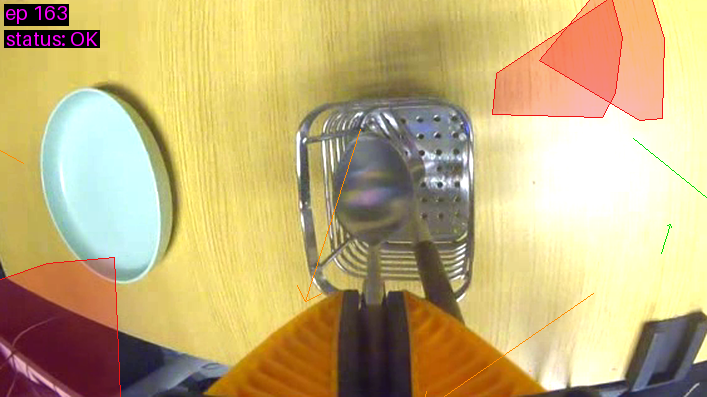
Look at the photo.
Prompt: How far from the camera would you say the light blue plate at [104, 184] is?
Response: Looks like 36.5 cm.

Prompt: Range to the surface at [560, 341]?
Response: Around 26.0 cm.

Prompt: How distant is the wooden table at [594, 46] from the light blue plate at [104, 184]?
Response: My estimate is 44.4 cm.

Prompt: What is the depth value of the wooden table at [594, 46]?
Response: It's 20.6 cm away.

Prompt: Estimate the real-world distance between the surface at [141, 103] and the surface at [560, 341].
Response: Just about 41.6 cm.

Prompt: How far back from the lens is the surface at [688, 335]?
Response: About 21.8 cm from the camera.

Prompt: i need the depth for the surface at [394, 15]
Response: About 24.4 cm from the camera.

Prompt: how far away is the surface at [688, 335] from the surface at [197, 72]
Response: Best guess: 46.2 cm.

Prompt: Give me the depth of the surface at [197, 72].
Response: Looks like 30.7 cm.

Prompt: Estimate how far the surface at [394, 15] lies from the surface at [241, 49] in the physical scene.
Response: I get 12.3 cm.

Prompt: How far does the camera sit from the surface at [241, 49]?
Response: 28.9 cm or so.

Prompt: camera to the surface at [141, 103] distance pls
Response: Roughly 33.3 cm.

